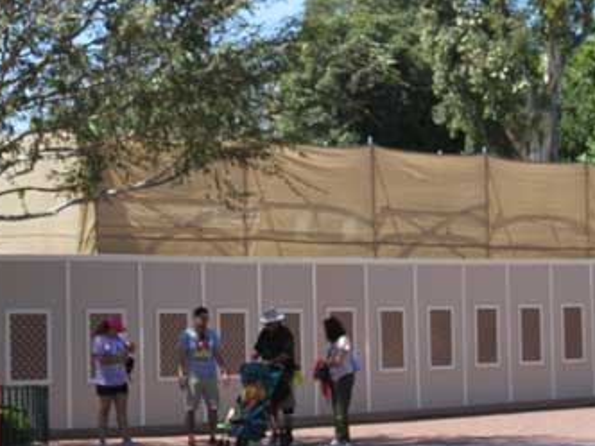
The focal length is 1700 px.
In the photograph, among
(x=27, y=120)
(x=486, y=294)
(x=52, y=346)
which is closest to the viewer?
(x=27, y=120)

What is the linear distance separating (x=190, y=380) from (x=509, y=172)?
1150 cm

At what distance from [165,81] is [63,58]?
126 cm

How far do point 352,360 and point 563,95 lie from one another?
44.5 metres

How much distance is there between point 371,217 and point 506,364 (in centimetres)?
398

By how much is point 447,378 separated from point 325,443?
22.7 ft

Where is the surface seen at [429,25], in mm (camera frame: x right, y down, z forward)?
(4005, -6001, 52065)

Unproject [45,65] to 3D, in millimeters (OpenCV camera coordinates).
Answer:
(-3011, -1887, 20274)

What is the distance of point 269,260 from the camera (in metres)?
28.1

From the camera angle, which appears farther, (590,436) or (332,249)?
(332,249)

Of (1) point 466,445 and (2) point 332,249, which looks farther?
(2) point 332,249

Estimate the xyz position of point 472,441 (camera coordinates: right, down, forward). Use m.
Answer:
(2.44, 3.06, 23.86)

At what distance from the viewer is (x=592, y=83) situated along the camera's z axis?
6941 cm

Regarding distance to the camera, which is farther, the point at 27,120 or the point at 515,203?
the point at 515,203

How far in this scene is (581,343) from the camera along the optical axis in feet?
109

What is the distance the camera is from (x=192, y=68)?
20.4 meters

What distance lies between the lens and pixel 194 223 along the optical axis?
27.9 metres

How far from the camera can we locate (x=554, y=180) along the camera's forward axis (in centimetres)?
3358

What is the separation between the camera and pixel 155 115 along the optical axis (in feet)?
67.9

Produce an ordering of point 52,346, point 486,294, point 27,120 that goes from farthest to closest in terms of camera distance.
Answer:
point 486,294 → point 52,346 → point 27,120

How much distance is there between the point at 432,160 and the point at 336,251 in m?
3.06

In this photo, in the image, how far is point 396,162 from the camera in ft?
101

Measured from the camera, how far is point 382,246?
99.4 feet
